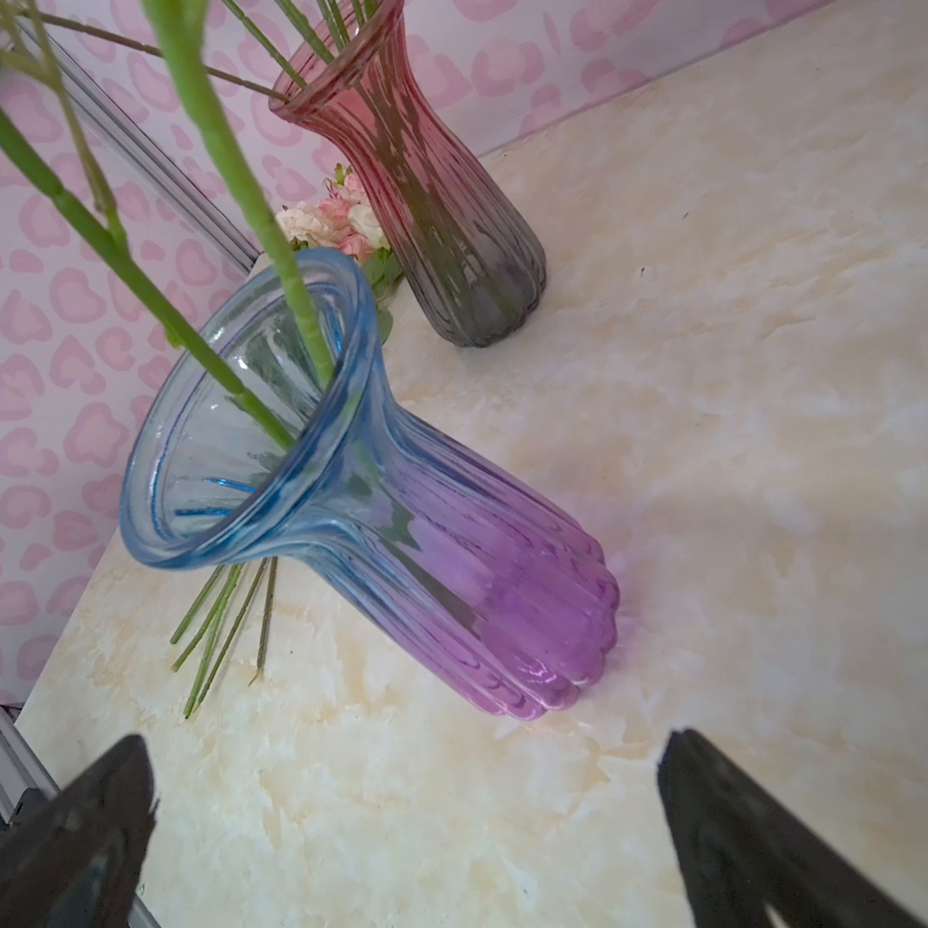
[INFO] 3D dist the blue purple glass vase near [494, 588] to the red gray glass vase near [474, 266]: 0.250 metres
